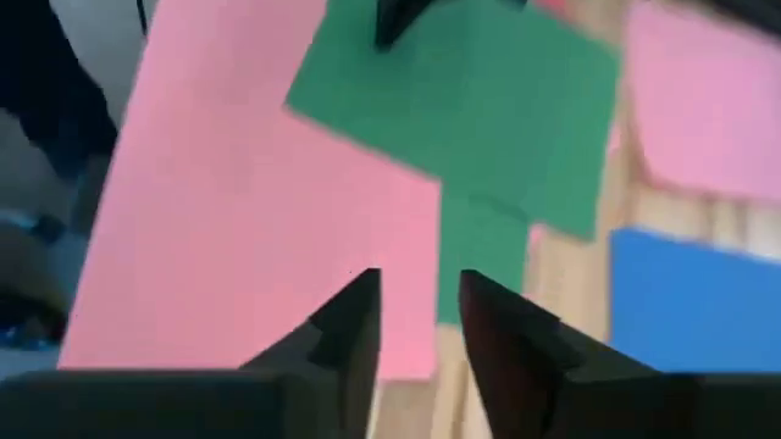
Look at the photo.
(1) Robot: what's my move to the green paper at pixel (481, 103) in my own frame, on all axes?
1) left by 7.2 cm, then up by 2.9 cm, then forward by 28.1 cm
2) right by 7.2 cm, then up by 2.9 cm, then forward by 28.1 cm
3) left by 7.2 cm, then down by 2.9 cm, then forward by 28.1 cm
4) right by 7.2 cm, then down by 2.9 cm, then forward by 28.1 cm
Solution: 2
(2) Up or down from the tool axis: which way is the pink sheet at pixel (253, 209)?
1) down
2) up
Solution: 1
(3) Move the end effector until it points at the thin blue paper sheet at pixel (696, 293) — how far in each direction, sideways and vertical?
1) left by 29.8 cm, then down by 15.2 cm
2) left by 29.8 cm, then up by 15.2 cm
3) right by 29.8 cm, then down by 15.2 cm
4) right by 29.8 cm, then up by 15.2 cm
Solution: 3
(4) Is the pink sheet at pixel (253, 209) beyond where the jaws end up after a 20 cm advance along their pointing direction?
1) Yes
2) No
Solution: 2
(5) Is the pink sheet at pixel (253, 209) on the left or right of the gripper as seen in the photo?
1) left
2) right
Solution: 1
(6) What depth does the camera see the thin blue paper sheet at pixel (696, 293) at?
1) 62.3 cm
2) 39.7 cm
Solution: 2
